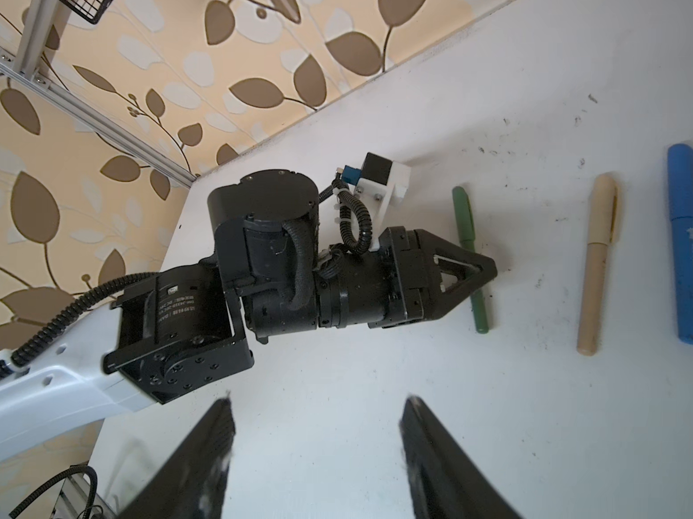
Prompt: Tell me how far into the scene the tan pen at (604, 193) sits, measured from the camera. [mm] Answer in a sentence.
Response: That's 241 mm.

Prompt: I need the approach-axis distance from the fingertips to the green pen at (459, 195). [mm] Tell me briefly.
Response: 239 mm ahead.

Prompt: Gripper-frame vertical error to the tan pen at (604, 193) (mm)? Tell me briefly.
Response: Around 14 mm up, I think.

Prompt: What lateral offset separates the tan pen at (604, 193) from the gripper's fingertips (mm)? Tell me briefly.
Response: About 234 mm to the right.

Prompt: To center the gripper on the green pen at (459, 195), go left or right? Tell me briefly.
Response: Looks like right.

